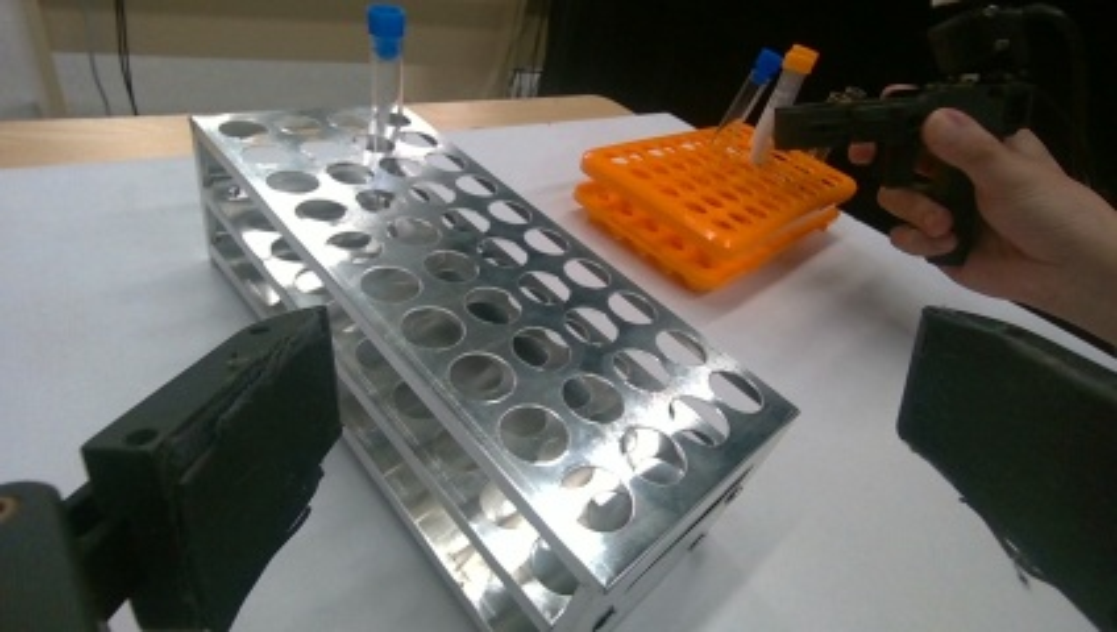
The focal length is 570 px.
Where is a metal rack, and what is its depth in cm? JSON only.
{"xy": [559, 433], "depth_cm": 15.2}
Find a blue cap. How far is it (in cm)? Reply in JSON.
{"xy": [770, 59], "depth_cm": 39.2}
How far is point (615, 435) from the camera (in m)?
0.157
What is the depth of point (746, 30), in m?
1.206
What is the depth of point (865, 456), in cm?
29.2
